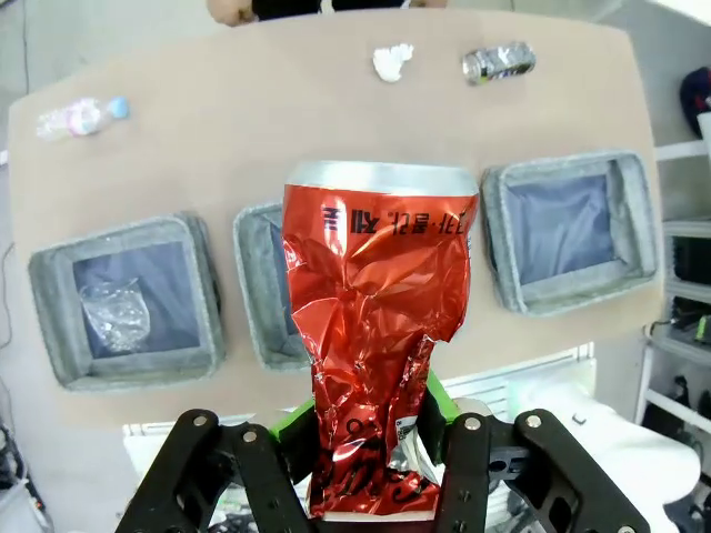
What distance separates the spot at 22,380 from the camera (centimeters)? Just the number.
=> 141.4
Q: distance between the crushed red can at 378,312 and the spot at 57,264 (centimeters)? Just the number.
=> 64.3
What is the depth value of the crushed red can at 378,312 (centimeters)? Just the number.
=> 9.5
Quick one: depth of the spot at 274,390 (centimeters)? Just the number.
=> 59.9
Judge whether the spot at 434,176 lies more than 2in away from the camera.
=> Yes.
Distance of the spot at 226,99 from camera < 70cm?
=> Yes.
